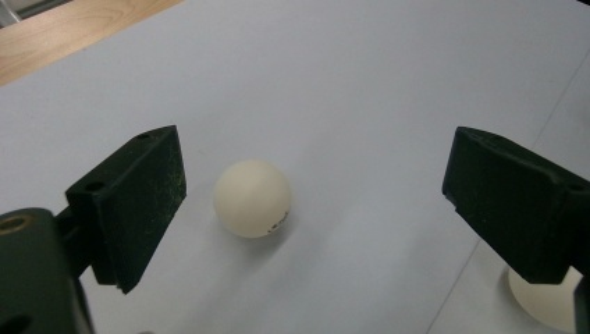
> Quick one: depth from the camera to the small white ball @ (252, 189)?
14.1 centimeters
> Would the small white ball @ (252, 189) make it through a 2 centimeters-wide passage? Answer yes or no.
no
